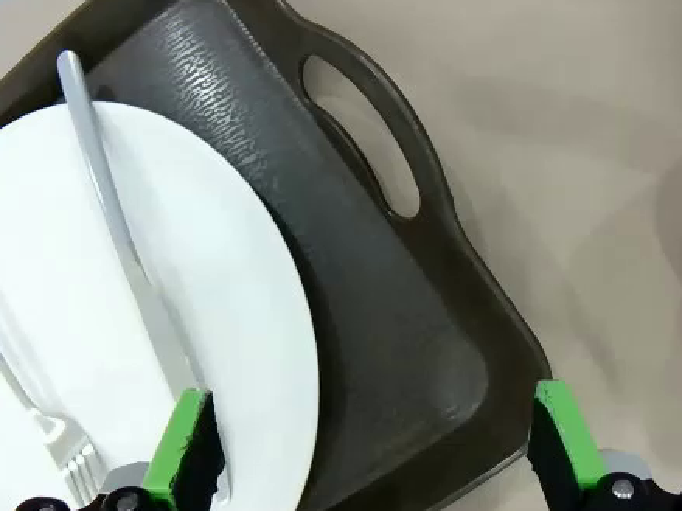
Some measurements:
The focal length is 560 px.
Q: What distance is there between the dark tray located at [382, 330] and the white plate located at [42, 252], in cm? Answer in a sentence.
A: The Euclidean distance from the dark tray located at [382, 330] to the white plate located at [42, 252] measures 17.0cm.
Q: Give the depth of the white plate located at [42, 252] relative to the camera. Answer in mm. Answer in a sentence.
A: The estimated depth of the white plate located at [42, 252] from the camera is 255mm.
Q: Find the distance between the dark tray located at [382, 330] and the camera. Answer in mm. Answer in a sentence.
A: In camera coordinates, the dark tray located at [382, 330] has a depth of 239mm.
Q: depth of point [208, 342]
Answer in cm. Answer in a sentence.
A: From the lens, point [208, 342] is about 23.4cm away.
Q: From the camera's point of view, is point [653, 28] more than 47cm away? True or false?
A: False.
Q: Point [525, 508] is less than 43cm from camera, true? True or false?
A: True.
